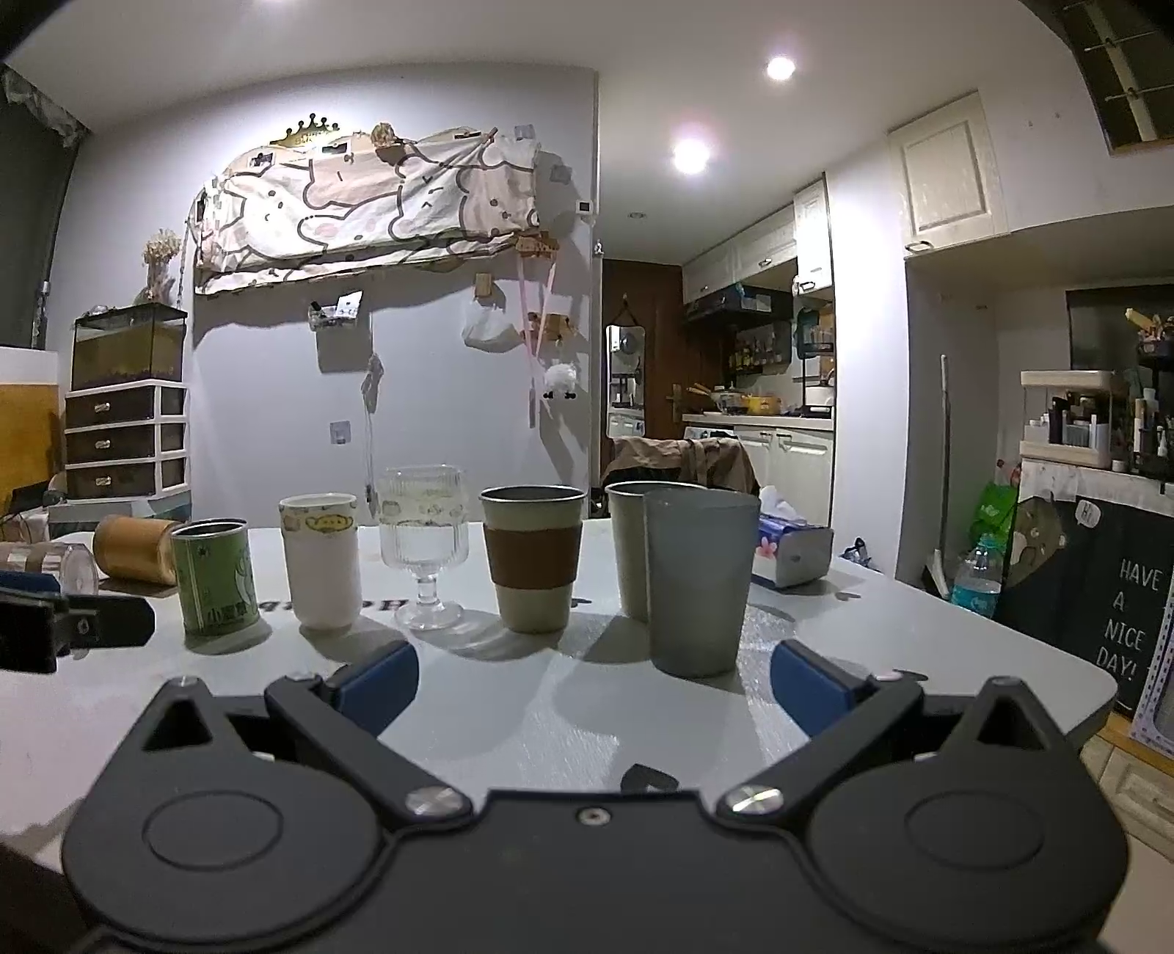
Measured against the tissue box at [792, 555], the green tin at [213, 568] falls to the left in the image.
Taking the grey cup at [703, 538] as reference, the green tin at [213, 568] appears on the left side in the photo.
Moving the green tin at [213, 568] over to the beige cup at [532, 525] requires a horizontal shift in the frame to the right.
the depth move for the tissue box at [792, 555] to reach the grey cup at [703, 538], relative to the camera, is closer
